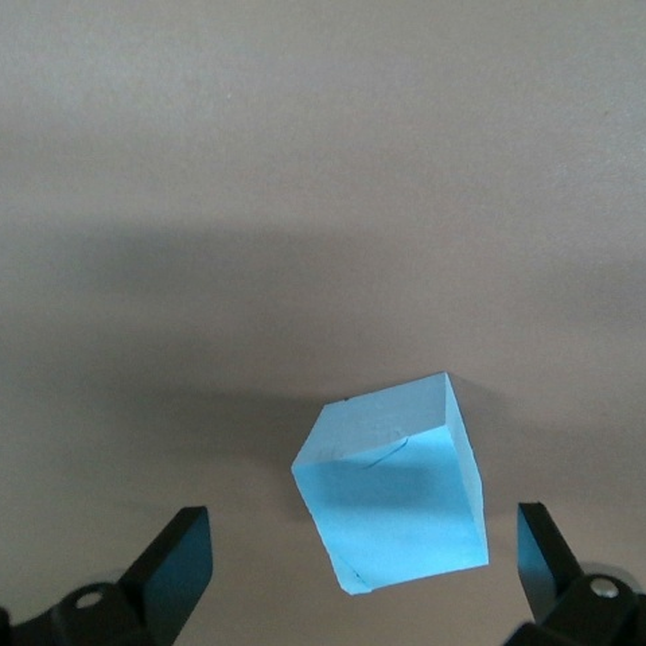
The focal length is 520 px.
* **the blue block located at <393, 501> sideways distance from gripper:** Right: 0.9 centimeters
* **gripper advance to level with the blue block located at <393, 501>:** 2.2 centimeters
